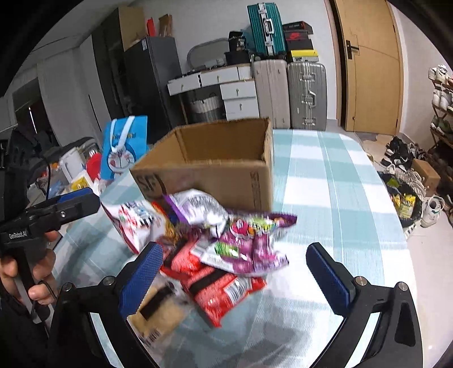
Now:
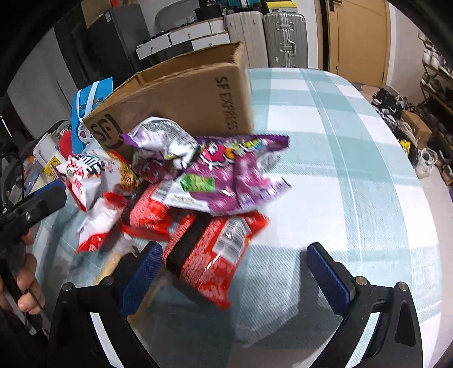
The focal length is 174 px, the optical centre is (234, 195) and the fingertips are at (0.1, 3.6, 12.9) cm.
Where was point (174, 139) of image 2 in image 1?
[211, 211]
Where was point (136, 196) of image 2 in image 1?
[177, 248]
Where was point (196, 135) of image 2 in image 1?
[227, 207]
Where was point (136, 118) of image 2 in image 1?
[179, 181]
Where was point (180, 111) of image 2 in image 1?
[217, 187]
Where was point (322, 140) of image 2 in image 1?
[326, 214]
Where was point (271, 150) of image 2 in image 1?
[282, 226]
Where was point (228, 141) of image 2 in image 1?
[251, 219]
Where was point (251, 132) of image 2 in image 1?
[270, 211]
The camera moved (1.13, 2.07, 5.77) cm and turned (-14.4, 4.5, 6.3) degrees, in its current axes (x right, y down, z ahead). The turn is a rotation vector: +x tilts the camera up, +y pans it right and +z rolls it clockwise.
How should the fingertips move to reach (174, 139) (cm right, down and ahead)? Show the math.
Same point in image 1: (211, 211)
Lens distortion: too large to triangulate
Depth ≈ 13.7 cm
Right of the camera ≈ -5.1 cm
Down from the camera ≈ -4.8 cm
From the fingertips = (right, down, depth) - fingertips = (-5.1, -4.8, 13.7) - (0.1, 3.6, 12.9) = (-5.2, -8.4, 0.8) cm
Between the fingers? no
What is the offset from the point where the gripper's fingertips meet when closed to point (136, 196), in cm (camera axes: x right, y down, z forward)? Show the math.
Same point in image 1: (177, 248)
Lens distortion: too large to triangulate
Depth ≈ 14.5 cm
Right of the camera ≈ -9.2 cm
Down from the camera ≈ 0.1 cm
From the fingertips = (right, down, depth) - fingertips = (-9.2, 0.1, 14.5) - (0.1, 3.6, 12.9) = (-9.3, -3.5, 1.6) cm
Between the fingers? no
